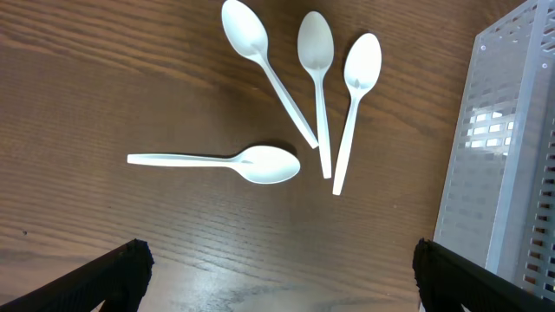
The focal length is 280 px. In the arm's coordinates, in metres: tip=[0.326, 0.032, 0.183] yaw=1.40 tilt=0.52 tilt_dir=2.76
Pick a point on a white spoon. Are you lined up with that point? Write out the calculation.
White spoon: pixel (264, 164)
Going straight down, the gripper lands at: (256, 198)
Offset right in the picture ≈ 0.007 m
Offset up in the picture ≈ 0.035 m
Picture right, in the arm's axes = (cos(yaw), sin(yaw)) = (cos(1.40), sin(1.40)) = (0.170, 0.985)
Picture up, in the arm's axes = (-sin(yaw), cos(yaw)) = (-0.985, 0.170)
Move = offset right × picture right + offset up × picture up = 0.007 × (0.170, 0.985) + 0.035 × (-0.985, 0.170) = (-0.033, 0.013) m
Goal = tip + move = (0.326, 0.032) + (-0.033, 0.013) = (0.293, 0.045) m
Length of the move = √((-0.033)² + 0.013²) = 0.035 m
Lined up (within 0.02 m)? 0.035 ≥ 0.02, so no
